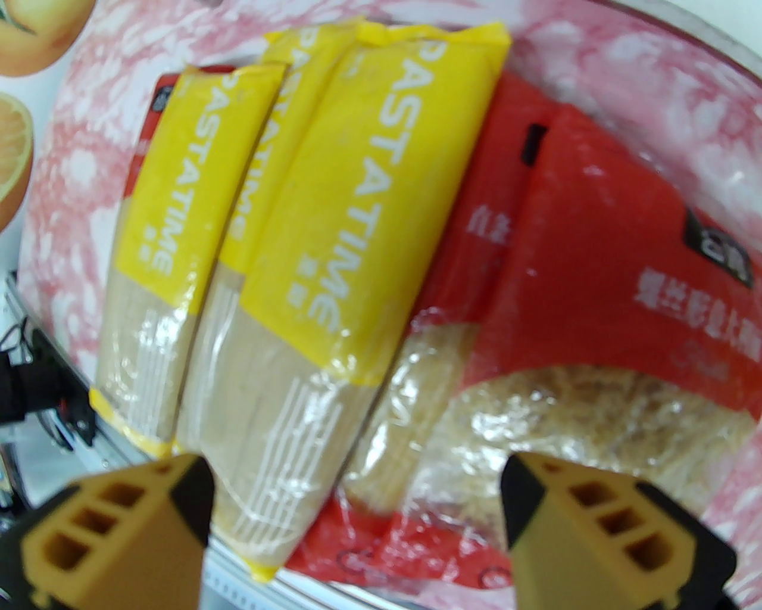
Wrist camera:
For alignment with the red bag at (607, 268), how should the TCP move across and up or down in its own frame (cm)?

8.5 centimeters to the right, 3.7 centimeters up.

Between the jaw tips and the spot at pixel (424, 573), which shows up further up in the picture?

The jaw tips.

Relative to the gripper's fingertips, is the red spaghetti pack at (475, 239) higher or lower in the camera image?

Higher.

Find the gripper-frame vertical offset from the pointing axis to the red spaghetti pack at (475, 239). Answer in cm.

3.4 centimeters up.

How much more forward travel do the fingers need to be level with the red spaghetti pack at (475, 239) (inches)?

3.2 inches.

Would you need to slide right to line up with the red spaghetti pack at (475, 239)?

Yes.

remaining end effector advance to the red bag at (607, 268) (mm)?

50 millimeters.

